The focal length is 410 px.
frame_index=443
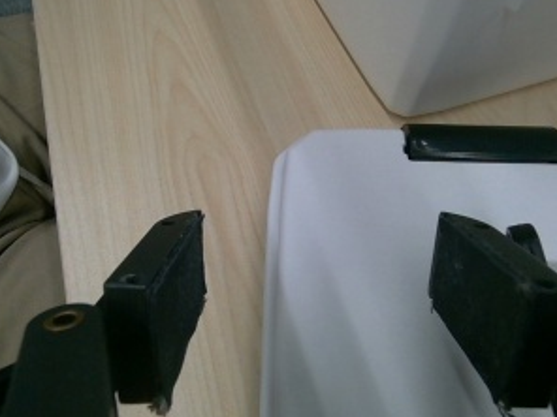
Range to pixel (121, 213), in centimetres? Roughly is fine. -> 19 cm
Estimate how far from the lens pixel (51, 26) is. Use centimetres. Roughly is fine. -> 24 cm
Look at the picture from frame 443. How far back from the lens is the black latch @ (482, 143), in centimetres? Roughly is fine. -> 17 cm
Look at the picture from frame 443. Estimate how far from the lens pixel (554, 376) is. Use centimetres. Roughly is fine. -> 7 cm
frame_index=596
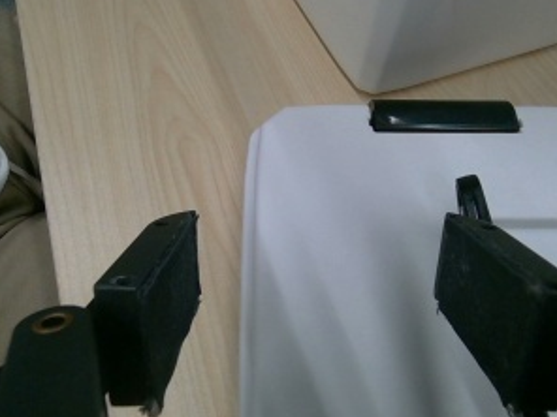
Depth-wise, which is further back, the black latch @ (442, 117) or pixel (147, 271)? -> the black latch @ (442, 117)
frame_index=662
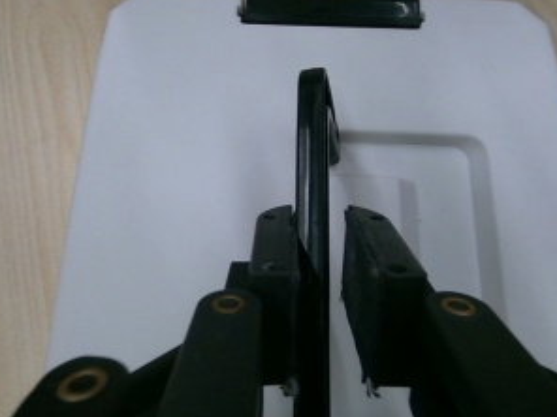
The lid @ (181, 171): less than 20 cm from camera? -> yep
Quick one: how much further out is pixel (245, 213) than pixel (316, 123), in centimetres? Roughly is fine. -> 4 cm
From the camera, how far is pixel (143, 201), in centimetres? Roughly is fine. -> 13 cm
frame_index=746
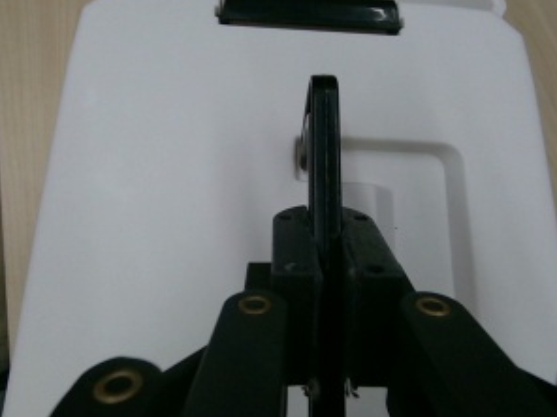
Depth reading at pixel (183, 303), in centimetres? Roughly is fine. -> 11 cm
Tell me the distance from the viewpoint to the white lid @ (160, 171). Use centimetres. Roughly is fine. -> 12 cm
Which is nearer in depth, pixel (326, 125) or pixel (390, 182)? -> pixel (326, 125)
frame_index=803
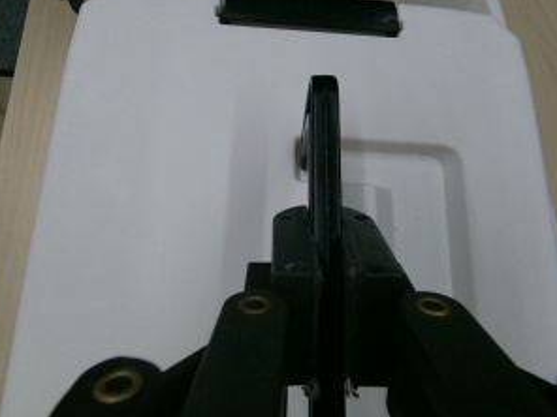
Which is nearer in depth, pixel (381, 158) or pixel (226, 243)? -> pixel (226, 243)
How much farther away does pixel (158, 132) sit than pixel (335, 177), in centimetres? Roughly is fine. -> 3 cm
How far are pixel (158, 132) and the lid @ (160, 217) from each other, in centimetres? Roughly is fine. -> 3 cm
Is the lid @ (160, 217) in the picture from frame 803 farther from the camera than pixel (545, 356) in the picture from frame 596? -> yep
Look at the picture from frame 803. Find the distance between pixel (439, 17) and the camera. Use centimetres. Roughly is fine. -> 15 cm
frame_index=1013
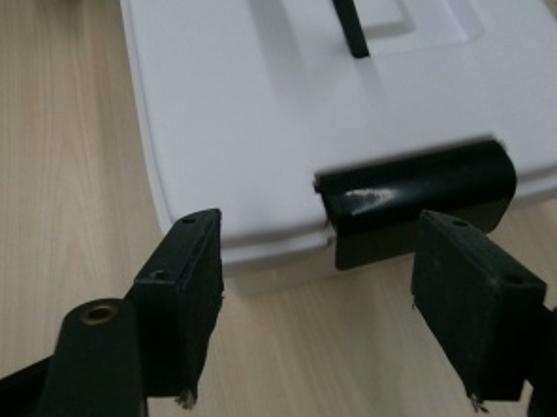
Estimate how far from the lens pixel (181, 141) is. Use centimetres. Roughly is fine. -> 15 cm
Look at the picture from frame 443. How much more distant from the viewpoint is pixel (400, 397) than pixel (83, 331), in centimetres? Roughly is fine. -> 6 cm
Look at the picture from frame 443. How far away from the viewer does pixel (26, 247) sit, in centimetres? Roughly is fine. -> 28 cm
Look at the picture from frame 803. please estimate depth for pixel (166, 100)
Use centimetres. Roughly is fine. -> 13 cm
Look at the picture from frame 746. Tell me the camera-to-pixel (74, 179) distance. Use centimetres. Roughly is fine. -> 12 cm
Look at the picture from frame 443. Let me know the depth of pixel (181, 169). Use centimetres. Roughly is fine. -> 20 cm
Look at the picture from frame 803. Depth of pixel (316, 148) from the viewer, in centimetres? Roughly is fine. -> 9 cm
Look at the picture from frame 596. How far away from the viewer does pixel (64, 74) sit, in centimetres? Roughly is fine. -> 23 cm
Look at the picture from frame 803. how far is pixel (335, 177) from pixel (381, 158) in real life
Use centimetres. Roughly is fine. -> 5 cm
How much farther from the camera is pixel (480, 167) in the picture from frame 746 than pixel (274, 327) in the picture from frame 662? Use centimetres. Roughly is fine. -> 5 cm
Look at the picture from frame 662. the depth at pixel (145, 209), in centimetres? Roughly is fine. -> 13 cm
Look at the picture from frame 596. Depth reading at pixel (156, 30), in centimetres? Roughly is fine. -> 24 cm
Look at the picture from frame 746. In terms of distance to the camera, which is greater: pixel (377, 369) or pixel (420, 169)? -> pixel (420, 169)
